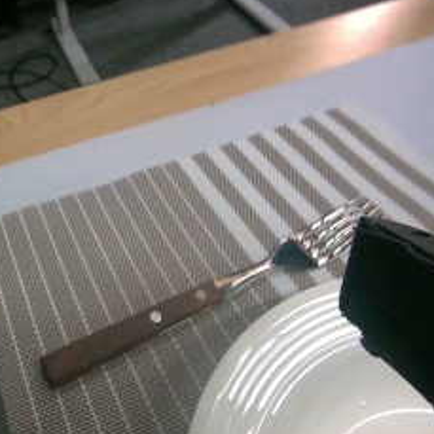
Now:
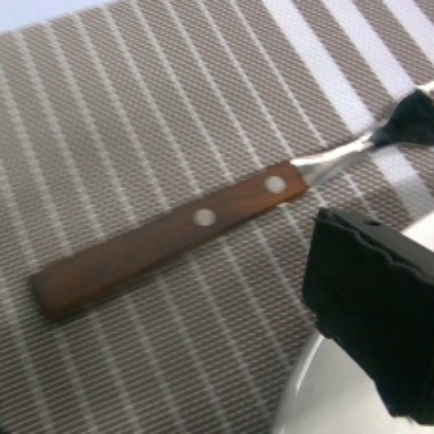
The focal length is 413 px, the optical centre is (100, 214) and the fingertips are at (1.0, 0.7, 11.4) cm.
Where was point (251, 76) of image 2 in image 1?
[187, 229]
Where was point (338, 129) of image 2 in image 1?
[245, 260]
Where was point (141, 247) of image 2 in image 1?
[115, 336]
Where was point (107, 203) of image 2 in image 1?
[93, 312]
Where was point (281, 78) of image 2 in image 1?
[207, 230]
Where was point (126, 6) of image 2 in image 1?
[107, 189]
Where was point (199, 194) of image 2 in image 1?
[154, 304]
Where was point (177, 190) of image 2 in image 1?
[139, 302]
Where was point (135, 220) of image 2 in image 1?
[112, 322]
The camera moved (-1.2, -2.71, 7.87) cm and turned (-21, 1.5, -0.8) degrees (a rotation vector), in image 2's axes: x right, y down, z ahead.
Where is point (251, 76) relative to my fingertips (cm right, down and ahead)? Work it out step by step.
Same point in image 1: (187, 229)
Lens distortion: small
With the camera's turn undone = (187, 229) rotated by (21, -1.5, 0.8) degrees = (181, 74)
Shift in x = 181 − 251 = -70 px
Pixels from centre = 181 − 100 = 81 px
Depth = (focal length × move right − pixels from centre × move ahead) ÷ shift = (413 × (-1.2) − 81 × 7.87) ÷ (-70) = (-495.6 − 637.47) ÷ (-70) = -1133.07 ÷ (-70) = 16.2 cm
Right of the camera = (x − centre x) × depth ÷ focal length = (251 − 100) × 16.2 ÷ 413 = 5.9 cm
Down from the camera = (y − centre y) × depth ÷ focal length = (76 − 214) × 16.2 ÷ 413 = -5.4 cm
From the fingertips = (right, down, depth) − fingertips = (5.9, -5.4, 16.2) − (1.0, 0.7, 11.4) = (4.9, -6.1, 4.8) cm
Between the fingers? no
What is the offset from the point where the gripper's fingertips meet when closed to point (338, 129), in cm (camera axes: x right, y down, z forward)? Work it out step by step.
Same point in image 1: (245, 260)
Lens distortion: small
With the camera's turn undone = (245, 260) rotated by (21, -1.5, 0.8) degrees = (237, 108)
Shift in x = 237 − 338 = -101 px
Pixels from centre = 237 − 100 = 137 px
Depth = (focal length × move right − pixels from centre × move ahead) ÷ shift = (413 × (-1.2) − 137 × 7.87) ÷ (-101) = (-495.6 − 1078.19) ÷ (-101) = -1573.79 ÷ (-101) = 15.6 cm
Right of the camera = (x − centre x) × depth ÷ focal length = (338 − 100) × 15.6 ÷ 413 = 9.0 cm
Down from the camera = (y − centre y) × depth ÷ focal length = (129 − 214) × 15.6 ÷ 413 = -3.2 cm
From the fingertips = (right, down, depth) − fingertips = (9.0, -3.2, 15.6) − (1.0, 0.7, 11.4) = (8.0, -3.9, 4.2) cm
Between the fingers? no
